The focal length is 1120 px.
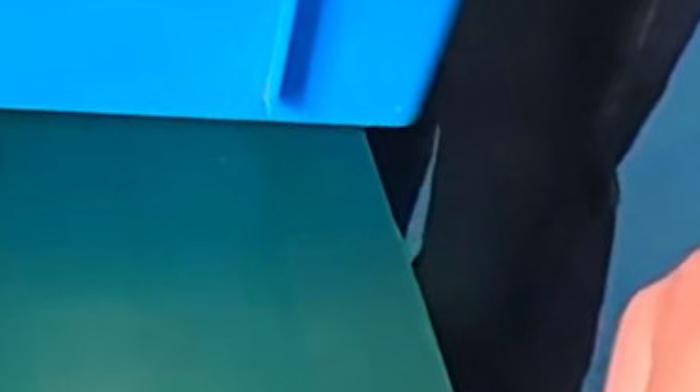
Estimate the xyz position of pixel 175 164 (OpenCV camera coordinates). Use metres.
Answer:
(-0.063, -0.011, 0.401)

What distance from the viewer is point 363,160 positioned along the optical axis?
16.83 inches

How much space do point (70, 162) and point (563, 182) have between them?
0.414m

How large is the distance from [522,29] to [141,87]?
0.266 m

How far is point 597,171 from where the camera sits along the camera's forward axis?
739 millimetres

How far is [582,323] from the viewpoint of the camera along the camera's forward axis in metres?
0.886

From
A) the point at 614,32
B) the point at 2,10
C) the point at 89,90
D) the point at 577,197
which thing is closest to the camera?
the point at 2,10

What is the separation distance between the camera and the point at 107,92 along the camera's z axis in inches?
15.61

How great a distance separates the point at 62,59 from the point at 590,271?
1.756ft

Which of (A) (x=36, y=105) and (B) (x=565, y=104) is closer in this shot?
(A) (x=36, y=105)

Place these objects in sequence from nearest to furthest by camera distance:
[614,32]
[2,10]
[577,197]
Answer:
[2,10] < [614,32] < [577,197]

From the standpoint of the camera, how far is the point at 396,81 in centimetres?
41.2

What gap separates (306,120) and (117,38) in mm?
80

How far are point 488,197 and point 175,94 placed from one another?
1.150ft

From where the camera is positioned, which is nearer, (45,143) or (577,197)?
(45,143)

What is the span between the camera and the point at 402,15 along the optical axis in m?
0.383

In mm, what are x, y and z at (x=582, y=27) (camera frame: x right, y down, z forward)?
(125, -91, 615)

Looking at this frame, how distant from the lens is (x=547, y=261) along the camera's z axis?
2.621ft

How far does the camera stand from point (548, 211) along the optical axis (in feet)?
2.466

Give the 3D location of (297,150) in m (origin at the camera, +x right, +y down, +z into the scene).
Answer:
(-0.020, -0.017, 0.419)

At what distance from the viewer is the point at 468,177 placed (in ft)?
2.264

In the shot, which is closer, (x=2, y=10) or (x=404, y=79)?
(x=2, y=10)

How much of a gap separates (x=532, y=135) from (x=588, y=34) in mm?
80
